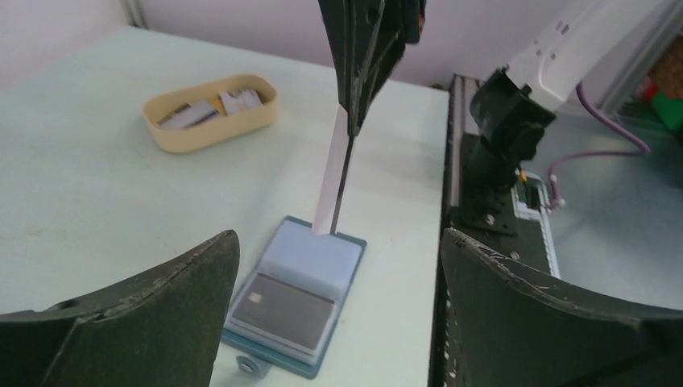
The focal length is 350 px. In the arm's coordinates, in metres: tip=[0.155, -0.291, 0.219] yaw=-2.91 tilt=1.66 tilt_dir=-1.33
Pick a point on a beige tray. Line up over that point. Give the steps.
Beige tray: at (179, 141)
Going straight down, the gripper lands at: (322, 385)
Gap right in the picture ≈ -0.205 m
Gap up in the picture ≈ 0.282 m
Picture right, in the arm's axes = (cos(yaw), sin(yaw)) = (cos(-2.91), sin(-2.91)) = (-0.973, -0.230)
Picture up, in the arm's axes = (-sin(yaw), cos(yaw)) = (0.230, -0.973)
Move = gap right × picture right + gap up × picture up = -0.205 × (-0.973, -0.230) + 0.282 × (0.230, -0.973) = (0.264, -0.227) m
New position = tip + move = (0.155, -0.291) + (0.264, -0.227) = (0.419, -0.518) m
Length of the move = √(0.264² + (-0.227)²) = 0.348 m
Lined up to begin with (within 0.02 m)? 0.348 ≥ 0.02, so no
